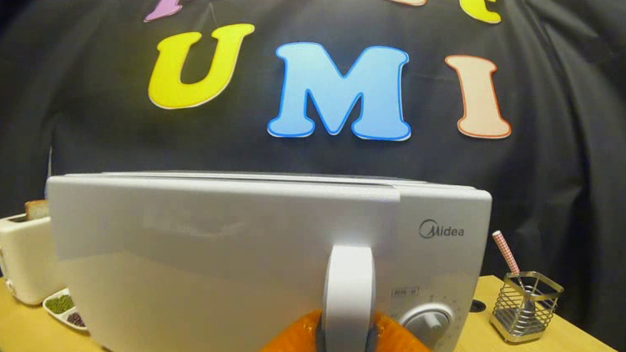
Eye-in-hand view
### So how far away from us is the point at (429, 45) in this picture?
637 mm

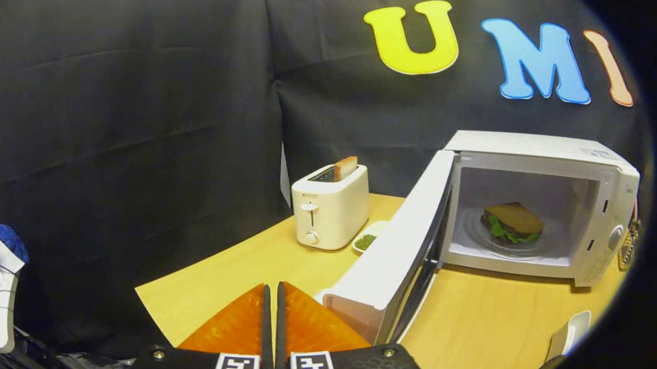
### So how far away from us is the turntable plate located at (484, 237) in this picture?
432 mm

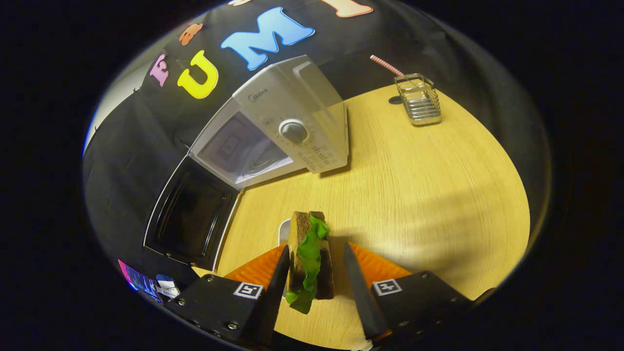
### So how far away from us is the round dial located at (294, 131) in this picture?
238 mm

